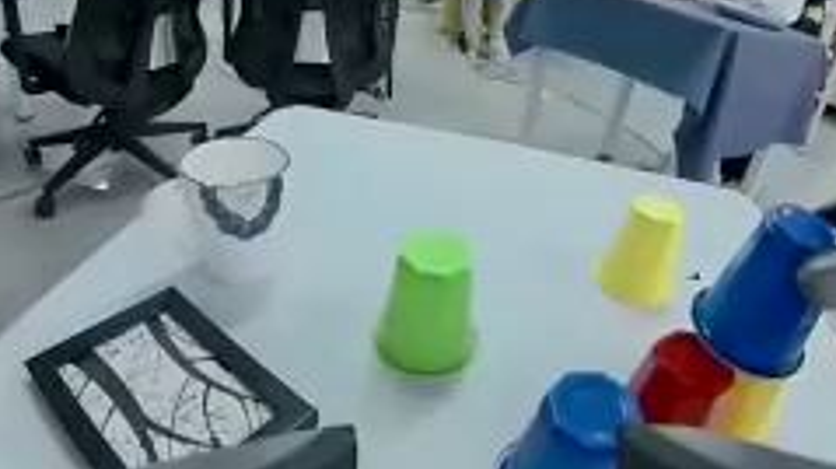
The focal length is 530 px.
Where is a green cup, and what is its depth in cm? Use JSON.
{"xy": [424, 337], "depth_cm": 32.0}
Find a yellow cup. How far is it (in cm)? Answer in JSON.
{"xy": [641, 267], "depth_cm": 42.1}
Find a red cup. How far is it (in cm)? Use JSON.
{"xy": [680, 379], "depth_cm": 25.9}
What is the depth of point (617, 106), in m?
2.296
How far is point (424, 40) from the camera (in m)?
3.840
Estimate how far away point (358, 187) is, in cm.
52.4
